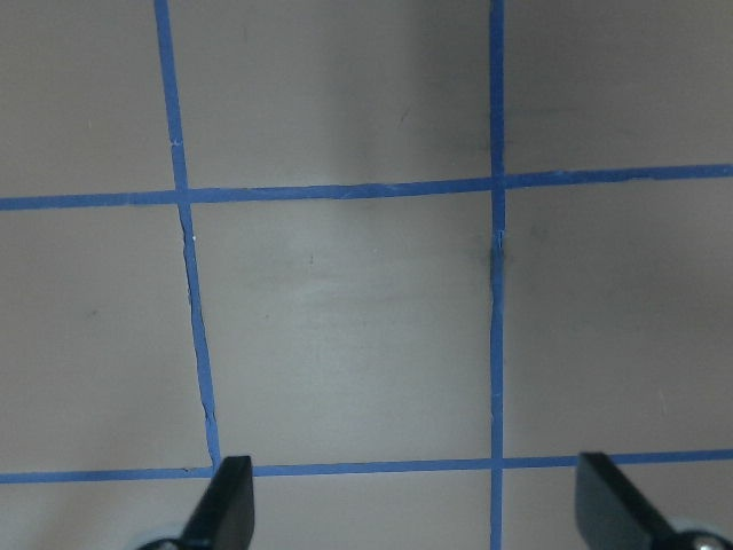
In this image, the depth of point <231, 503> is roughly 12.4 centimeters.
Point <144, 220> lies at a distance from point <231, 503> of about 33.6 centimeters.
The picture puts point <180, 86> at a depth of 39.0 centimeters.
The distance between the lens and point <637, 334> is 42.9 centimeters.
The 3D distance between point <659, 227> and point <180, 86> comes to 37.8 centimeters.
